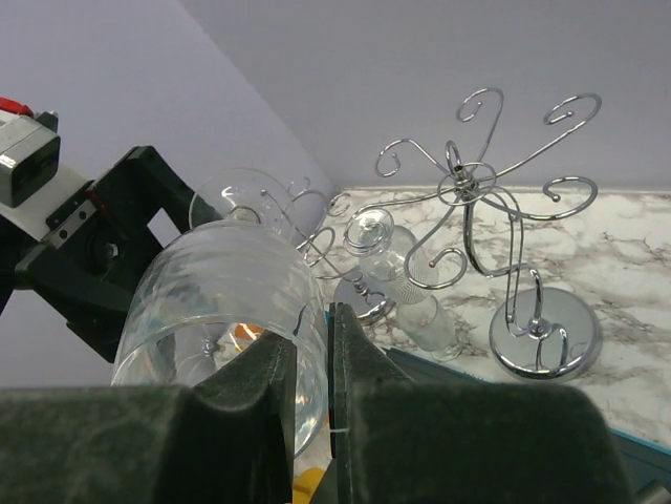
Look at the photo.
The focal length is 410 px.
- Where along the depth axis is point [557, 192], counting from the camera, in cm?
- 73.0 cm
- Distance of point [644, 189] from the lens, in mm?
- 640 mm
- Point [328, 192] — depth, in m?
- 1.157 m
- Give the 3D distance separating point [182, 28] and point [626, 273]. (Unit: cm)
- 92.4 cm
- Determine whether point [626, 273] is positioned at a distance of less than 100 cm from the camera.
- yes
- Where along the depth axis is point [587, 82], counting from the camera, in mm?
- 561 mm
